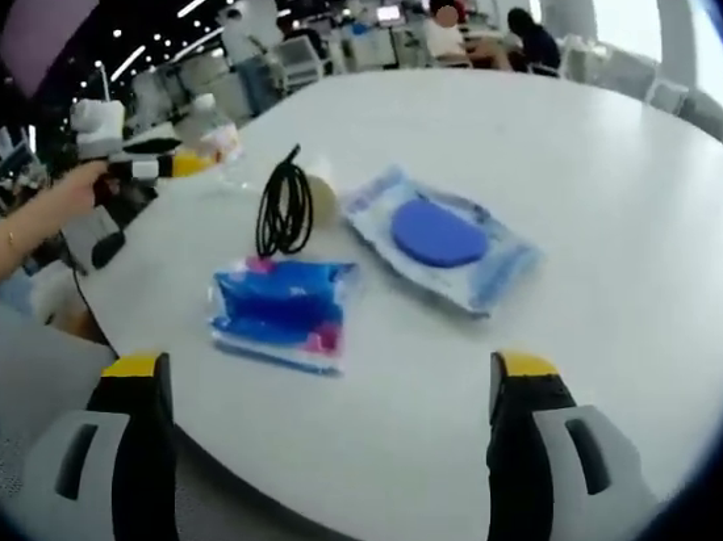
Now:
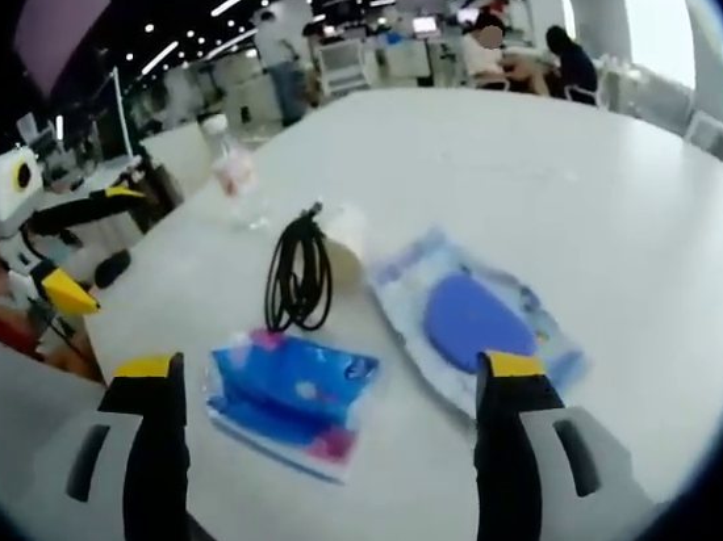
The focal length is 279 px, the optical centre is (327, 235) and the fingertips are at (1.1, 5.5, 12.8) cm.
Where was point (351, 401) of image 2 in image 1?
[336, 294]
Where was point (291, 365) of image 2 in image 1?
[282, 277]
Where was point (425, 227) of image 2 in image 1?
[386, 167]
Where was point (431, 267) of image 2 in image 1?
[393, 196]
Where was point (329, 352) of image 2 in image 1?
[312, 266]
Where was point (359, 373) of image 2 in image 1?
[340, 274]
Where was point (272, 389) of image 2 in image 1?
[269, 294]
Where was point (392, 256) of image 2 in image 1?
[359, 191]
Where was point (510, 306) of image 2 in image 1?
[465, 219]
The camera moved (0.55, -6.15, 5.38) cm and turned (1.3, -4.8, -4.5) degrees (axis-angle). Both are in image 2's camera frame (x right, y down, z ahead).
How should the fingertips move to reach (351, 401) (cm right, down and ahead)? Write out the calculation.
Match in image 1: (336, 294)
Lens distortion: too large to triangulate
Depth by eye ≈ 16.0 cm
Right of the camera ≈ 1.6 cm
Down from the camera ≈ 10.9 cm
From the fingertips = (right, down, depth) − fingertips = (1.6, 10.9, 16.0) − (1.1, 5.5, 12.8) = (0.5, 5.4, 3.2) cm
Between the fingers? no
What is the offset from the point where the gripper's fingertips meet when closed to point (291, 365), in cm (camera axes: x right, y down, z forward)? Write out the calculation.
Match in image 1: (282, 277)
Lens distortion: too large to triangulate
Depth by eye ≈ 20.6 cm
Right of the camera ≈ -2.9 cm
Down from the camera ≈ 10.5 cm
From the fingertips = (right, down, depth) − fingertips = (-2.9, 10.5, 20.6) − (1.1, 5.5, 12.8) = (-4.0, 5.0, 7.8) cm
Between the fingers? no
